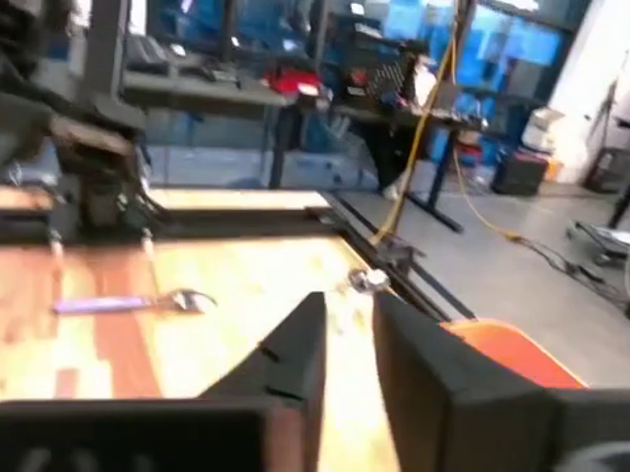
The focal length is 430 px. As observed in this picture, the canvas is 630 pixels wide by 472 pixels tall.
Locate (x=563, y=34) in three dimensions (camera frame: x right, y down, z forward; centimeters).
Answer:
(275.7, -223.5, 470.8)

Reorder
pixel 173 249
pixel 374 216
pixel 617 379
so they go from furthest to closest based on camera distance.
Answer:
1. pixel 374 216
2. pixel 617 379
3. pixel 173 249

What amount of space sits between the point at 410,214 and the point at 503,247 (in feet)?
2.355

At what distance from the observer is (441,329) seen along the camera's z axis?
8.1 cm

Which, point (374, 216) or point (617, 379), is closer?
point (617, 379)

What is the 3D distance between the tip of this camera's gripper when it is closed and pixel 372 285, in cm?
47.9

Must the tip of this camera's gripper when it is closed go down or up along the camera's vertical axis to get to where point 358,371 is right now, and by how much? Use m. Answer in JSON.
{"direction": "down", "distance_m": 0.122}

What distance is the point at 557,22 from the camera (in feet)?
15.196

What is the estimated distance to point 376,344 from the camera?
0.099m

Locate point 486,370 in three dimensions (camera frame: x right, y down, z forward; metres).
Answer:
(0.026, 0.021, 0.065)

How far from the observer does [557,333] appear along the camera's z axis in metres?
2.212

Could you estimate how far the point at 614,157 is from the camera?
5.164 metres

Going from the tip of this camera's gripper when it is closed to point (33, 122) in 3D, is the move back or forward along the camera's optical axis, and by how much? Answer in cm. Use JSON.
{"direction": "forward", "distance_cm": 14.6}

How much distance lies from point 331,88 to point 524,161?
2.706 meters

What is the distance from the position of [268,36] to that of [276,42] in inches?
3.18

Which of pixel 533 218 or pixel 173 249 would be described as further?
pixel 533 218

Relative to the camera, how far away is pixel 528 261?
2.979 meters

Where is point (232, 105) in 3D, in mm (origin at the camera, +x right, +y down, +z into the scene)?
(-186, -295, 959)

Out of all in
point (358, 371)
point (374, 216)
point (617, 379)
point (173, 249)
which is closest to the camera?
point (358, 371)

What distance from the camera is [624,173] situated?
521.2 centimetres

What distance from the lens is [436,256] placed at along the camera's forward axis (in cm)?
277.1

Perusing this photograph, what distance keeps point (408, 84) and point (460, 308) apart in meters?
1.293

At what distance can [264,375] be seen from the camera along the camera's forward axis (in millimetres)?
63

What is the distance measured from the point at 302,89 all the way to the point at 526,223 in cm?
244.3

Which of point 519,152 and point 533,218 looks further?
point 519,152

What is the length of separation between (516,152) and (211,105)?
4006 mm

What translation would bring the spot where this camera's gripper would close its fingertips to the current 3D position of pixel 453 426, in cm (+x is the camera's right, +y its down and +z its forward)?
(1.0, 0.8, -5.1)
